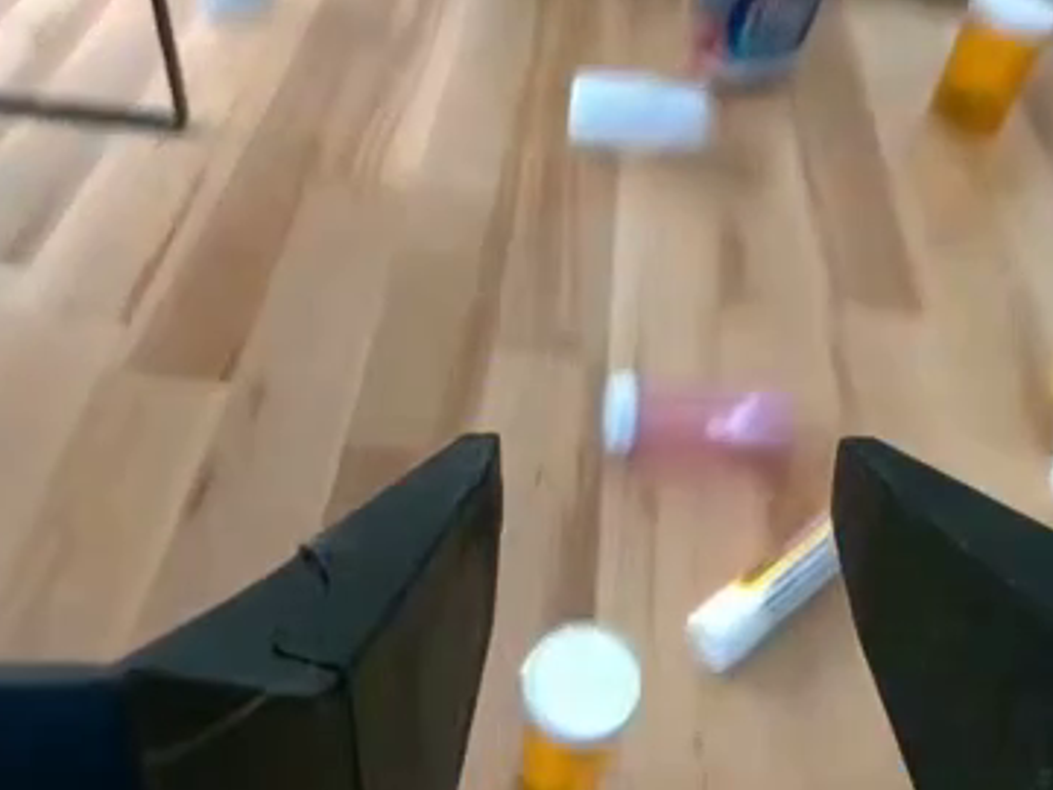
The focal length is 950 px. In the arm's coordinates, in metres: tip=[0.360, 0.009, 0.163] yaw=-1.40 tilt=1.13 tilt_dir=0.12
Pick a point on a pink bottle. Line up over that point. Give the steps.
Pink bottle: at (700, 419)
Going straight down, the gripper lands: below the image
Error right in the image ~ 0.043 m
Error up in the image ~ 0.152 m
Image right, in the arm's axes = (cos(yaw), sin(yaw)) = (cos(-1.40), sin(-1.40)) = (0.170, -0.985)
Image up, in the arm's axes = (-sin(yaw), cos(yaw)) = (0.985, 0.170)
Move = error right * image right + error up * image up = 0.043 * (0.170, -0.985) + 0.152 * (0.985, 0.170) = (0.157, -0.017) m
New position = tip + move = (0.360, 0.009) + (0.157, -0.017) = (0.517, -0.008) m
Length of the move = sqrt(0.157**2 + (-0.017)**2) = 0.158 m
Already lined up (within 0.02 m)? 0.158 >= 0.02, so no
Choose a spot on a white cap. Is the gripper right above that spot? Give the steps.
White cap: at (577, 718)
Going straight down, the gripper lands: below the image
Error right in the image ~ -0.003 m
Error up in the image ~ 0.020 m
Image right, in the arm's axes = (cos(yaw), sin(yaw)) = (cos(-1.40), sin(-1.40)) = (0.170, -0.985)
Image up, in the arm's axes = (-sin(yaw), cos(yaw)) = (0.985, 0.170)
Move = error right * image right + error up * image up = -0.003 * (0.170, -0.985) + 0.020 * (0.985, 0.170) = (0.019, 0.006) m
New position = tip + move = (0.360, 0.009) + (0.019, 0.006) = (0.379, 0.015) m
Length of the move = sqrt(0.019**2 + 0.006**2) = 0.01992 m
Lined up (within 0.02 m)? 0.01992 < 0.02, so yes
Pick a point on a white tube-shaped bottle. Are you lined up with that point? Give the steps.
White tube-shaped bottle: at (764, 598)
Going straight down, the gripper lands: below the image
Error right in the image ~ 0.055 m
Error up in the image ~ 0.075 m
Image right, in the arm's axes = (cos(yaw), sin(yaw)) = (cos(-1.40), sin(-1.40)) = (0.170, -0.985)
Image up, in the arm's axes = (-sin(yaw), cos(yaw)) = (0.985, 0.170)
Move = error right * image right + error up * image up = 0.055 * (0.170, -0.985) + 0.075 * (0.985, 0.170) = (0.083, -0.041) m
New position = tip + move = (0.360, 0.009) + (0.083, -0.041) = (0.443, -0.032) m
Length of the move = sqrt(0.083**2 + (-0.041)**2) = 0.093 m
Lined up (within 0.02 m)? 0.093 >= 0.02, so no
